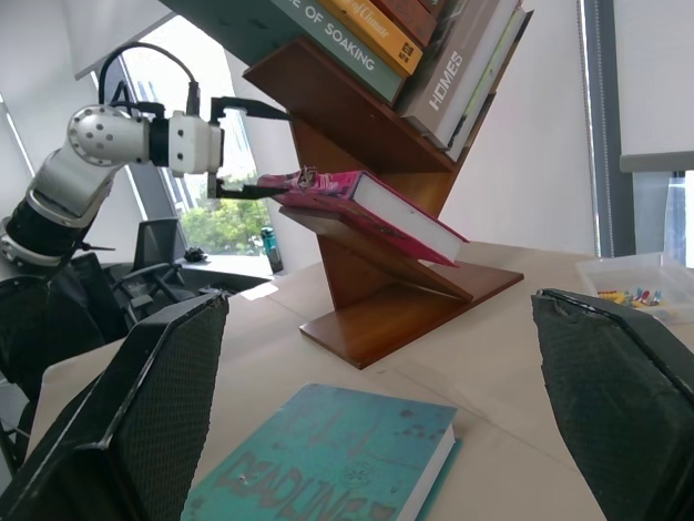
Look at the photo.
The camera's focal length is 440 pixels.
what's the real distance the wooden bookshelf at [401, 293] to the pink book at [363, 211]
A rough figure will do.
Approximately 0.27 m.

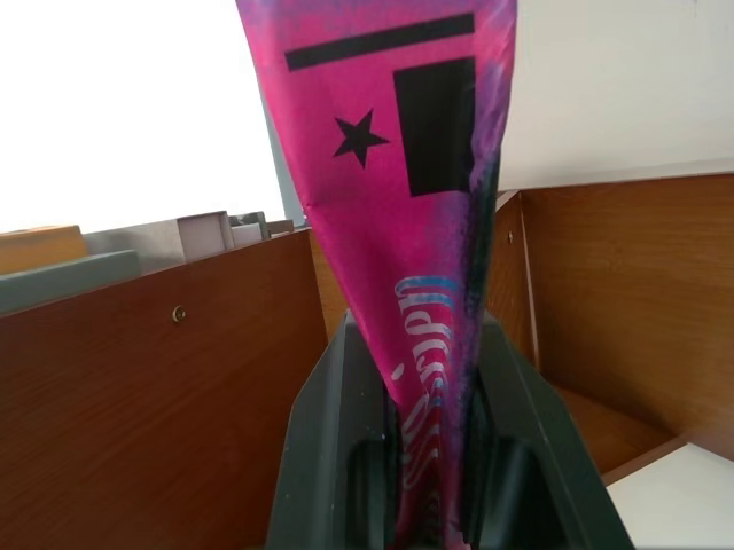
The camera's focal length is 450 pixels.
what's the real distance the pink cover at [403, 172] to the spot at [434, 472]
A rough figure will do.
Approximately 0.04 m.

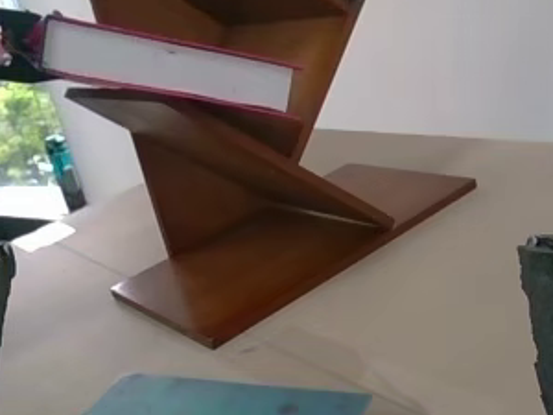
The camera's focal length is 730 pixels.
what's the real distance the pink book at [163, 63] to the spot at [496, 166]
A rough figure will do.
Approximately 0.35 m.

